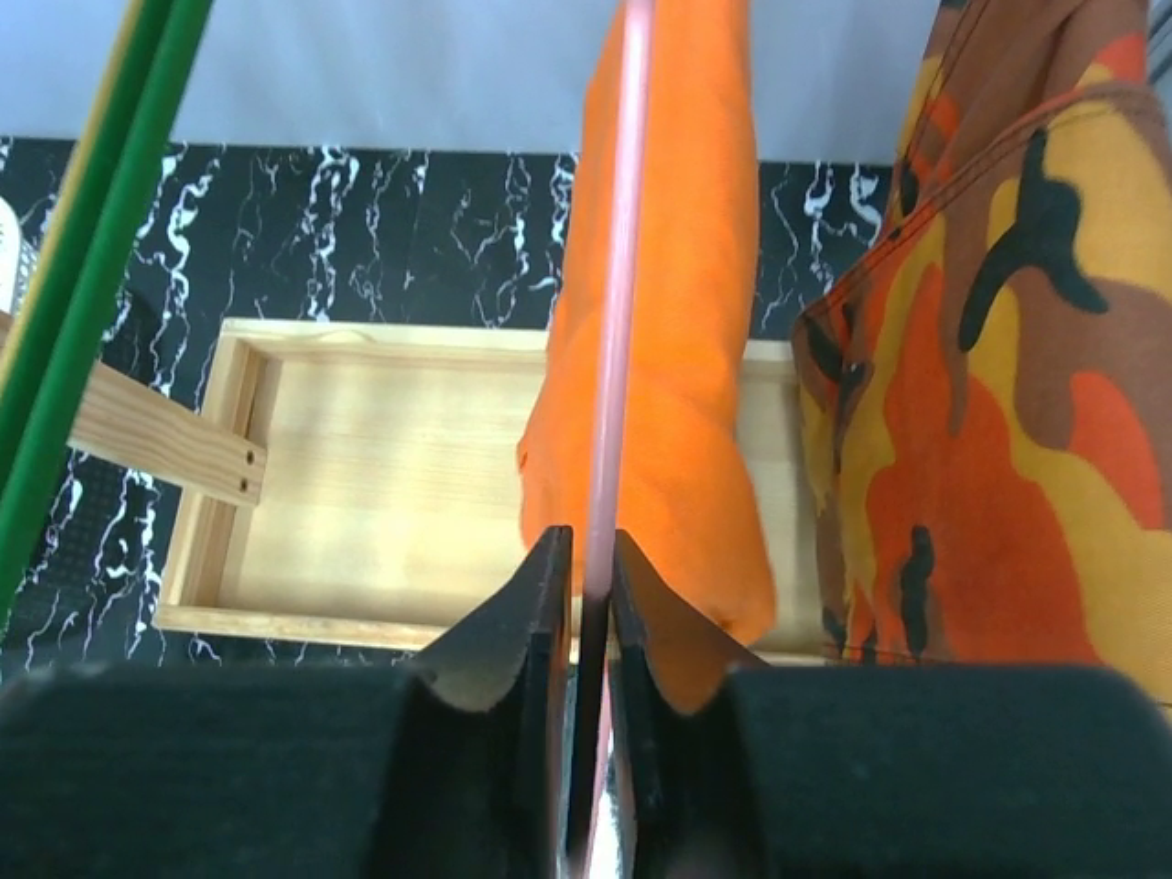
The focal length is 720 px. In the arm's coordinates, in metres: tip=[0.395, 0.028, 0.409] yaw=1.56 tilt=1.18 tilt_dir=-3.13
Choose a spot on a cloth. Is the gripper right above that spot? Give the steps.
Cloth: at (986, 365)
Going straight down, the gripper lands at: (621, 636)
Gap right in the picture: about 0.129 m
Gap up in the picture: about 0.070 m
Picture right, in the arm's axes = (cos(yaw), sin(yaw)) = (cos(1.56), sin(1.56)) = (0.011, 1.000)
Picture up, in the arm's axes = (-sin(yaw), cos(yaw)) = (-1.000, 0.011)
Move = gap right * picture right + gap up * picture up = 0.129 * (0.011, 1.000) + 0.070 * (-1.000, 0.011) = (-0.069, 0.130) m
Goal = tip + move = (0.395, 0.028) + (-0.069, 0.130) = (0.326, 0.158) m
Length of the move = sqrt((-0.069)^2 + 0.130^2) = 0.147 m
Lined up (within 0.02 m)? 0.147 >= 0.02, so no
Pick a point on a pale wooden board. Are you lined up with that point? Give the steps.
Pale wooden board: at (379, 531)
Going straight down, the gripper lands at: (621, 636)
Gap right in the picture: about -0.184 m
Gap up in the picture: about 0.079 m
Picture right, in the arm's axes = (cos(yaw), sin(yaw)) = (cos(1.56), sin(1.56)) = (0.011, 1.000)
Picture up, in the arm's axes = (-sin(yaw), cos(yaw)) = (-1.000, 0.011)
Move = gap right * picture right + gap up * picture up = -0.184 * (0.011, 1.000) + 0.079 * (-1.000, 0.011) = (-0.081, -0.183) m
Goal = tip + move = (0.395, 0.028) + (-0.081, -0.183) = (0.314, -0.155) m
Length of the move = sqrt((-0.081)^2 + (-0.183)^2) = 0.200 m
Lined up (within 0.02 m)? 0.200 >= 0.02, so no
